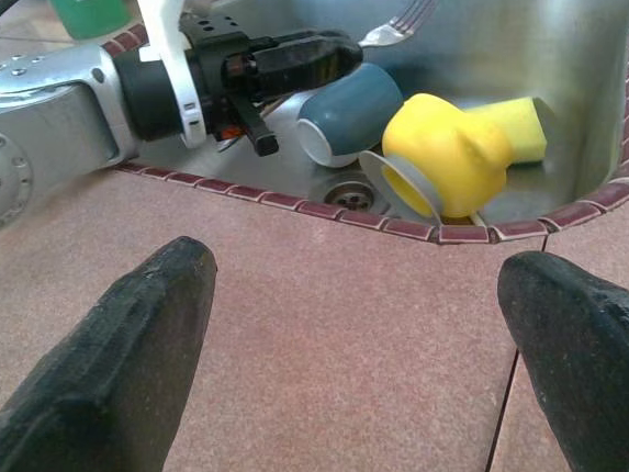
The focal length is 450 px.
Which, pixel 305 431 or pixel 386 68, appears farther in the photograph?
pixel 386 68

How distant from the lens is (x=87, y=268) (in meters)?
0.19

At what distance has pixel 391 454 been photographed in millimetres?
114

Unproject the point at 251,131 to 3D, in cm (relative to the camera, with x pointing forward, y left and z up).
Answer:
(22.8, 3.2, 5.4)

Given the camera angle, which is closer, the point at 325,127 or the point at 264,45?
the point at 264,45

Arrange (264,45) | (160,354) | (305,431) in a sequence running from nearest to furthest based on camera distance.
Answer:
(160,354) → (305,431) → (264,45)

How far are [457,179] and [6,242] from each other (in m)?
0.28

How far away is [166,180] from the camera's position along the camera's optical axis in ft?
0.73

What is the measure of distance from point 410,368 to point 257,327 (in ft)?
0.17

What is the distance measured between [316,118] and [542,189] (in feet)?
0.70

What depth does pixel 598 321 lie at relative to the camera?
67mm

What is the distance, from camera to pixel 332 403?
127 millimetres

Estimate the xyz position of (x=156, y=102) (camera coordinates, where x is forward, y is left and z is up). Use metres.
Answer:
(0.223, 0.079, 0.067)

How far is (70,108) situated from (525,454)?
22.4 cm

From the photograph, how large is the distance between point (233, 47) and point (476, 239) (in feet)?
0.53

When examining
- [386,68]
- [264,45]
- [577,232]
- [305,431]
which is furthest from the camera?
[386,68]

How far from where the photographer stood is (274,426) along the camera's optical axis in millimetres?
125

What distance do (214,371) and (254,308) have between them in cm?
2.5

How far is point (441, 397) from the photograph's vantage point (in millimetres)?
122

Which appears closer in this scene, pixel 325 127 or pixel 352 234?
pixel 352 234

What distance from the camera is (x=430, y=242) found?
16.4cm

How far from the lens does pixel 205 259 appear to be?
9.4 centimetres

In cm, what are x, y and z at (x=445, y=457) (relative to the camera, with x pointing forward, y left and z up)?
(11.1, -3.3, -5.6)
